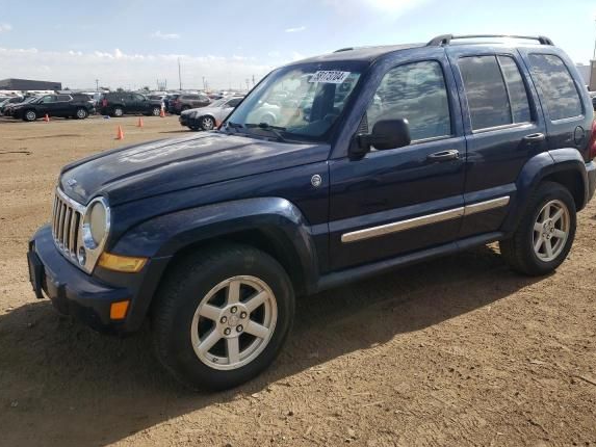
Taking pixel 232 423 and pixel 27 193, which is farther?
pixel 27 193

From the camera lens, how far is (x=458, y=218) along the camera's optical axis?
386 centimetres

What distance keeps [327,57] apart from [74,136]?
17.5m

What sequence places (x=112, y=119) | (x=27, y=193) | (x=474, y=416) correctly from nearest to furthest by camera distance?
(x=474, y=416) → (x=27, y=193) → (x=112, y=119)

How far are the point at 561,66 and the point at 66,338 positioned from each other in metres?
4.62

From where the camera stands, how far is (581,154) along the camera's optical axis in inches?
183

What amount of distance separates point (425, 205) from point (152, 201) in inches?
74.4

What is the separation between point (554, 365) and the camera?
10.5 feet

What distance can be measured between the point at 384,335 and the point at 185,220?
168 centimetres

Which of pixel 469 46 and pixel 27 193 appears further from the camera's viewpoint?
pixel 27 193

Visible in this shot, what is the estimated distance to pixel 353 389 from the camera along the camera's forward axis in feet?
9.96

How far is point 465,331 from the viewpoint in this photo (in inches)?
145

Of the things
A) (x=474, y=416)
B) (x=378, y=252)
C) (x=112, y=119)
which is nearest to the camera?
(x=474, y=416)

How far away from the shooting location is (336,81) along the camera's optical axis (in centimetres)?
363

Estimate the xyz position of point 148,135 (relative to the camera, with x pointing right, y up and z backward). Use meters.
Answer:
(-5.62, 3.30, -19.79)

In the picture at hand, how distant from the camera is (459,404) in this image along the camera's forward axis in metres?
2.87

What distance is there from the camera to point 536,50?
443 cm

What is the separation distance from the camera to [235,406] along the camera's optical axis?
9.64 ft

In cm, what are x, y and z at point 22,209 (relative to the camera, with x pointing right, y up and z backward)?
(-377, 19, -727)

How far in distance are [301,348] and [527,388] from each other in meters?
1.41

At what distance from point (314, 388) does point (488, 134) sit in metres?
2.29

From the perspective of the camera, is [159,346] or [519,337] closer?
[159,346]

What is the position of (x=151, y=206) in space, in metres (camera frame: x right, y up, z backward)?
(-0.77, 0.09, -2.78)
